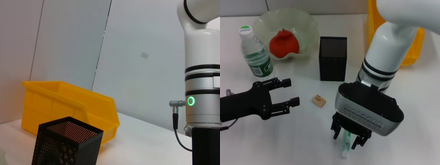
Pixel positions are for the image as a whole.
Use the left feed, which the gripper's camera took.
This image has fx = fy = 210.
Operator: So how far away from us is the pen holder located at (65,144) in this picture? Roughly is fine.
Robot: 0.29 m
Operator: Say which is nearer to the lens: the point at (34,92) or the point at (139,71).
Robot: the point at (34,92)
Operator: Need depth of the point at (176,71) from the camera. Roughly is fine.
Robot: 0.85 m
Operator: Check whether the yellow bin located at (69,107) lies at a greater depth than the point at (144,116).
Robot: no
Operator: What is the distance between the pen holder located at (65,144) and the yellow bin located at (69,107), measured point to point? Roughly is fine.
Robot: 0.17 m
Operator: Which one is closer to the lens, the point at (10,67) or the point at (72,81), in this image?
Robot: the point at (10,67)
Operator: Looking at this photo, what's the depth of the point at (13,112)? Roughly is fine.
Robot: 0.56 m
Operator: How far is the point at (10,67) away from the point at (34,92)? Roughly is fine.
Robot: 0.09 m
